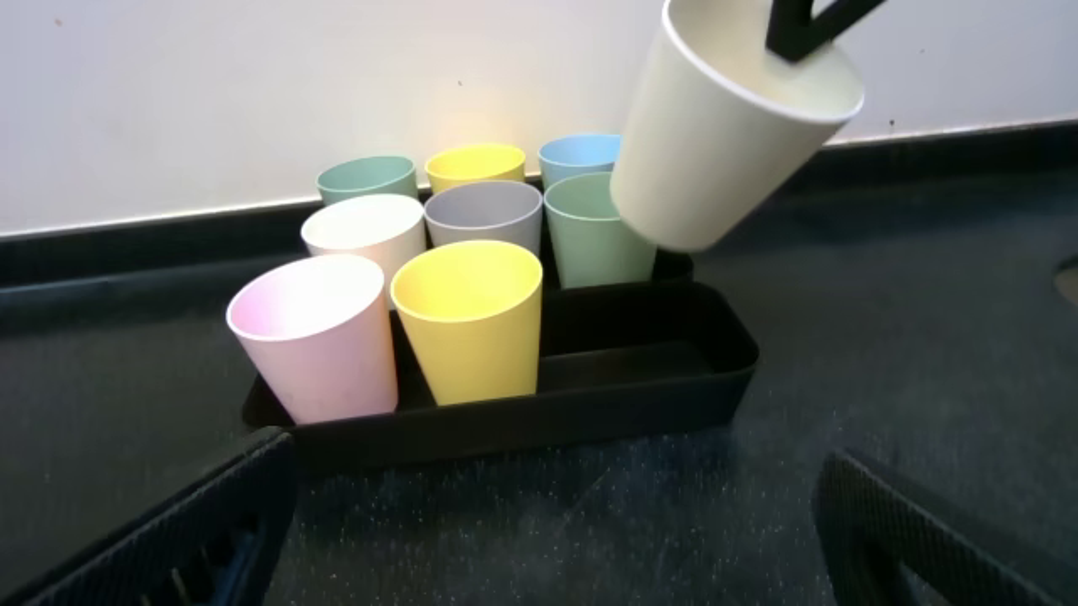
If a loop walks image rows from top to bottom, which of the pink cup at (312, 339) or the pale green cup at (581, 228) does it hit last? The pink cup.
Seen from the camera, does reaching the pale green cup at (581, 228) from its right put the hand between the pink cup at (312, 339) and the pale green cup at (581, 228)? No.
Cropping slivers off the image's upper edge, which object is lost sooner, the pale green cup at (581, 228) or the pink cup at (312, 339)? The pale green cup.
After a left-right flip of the image, is the pale green cup at (581, 228) to the right or left of the pink cup at (312, 339)? Left.
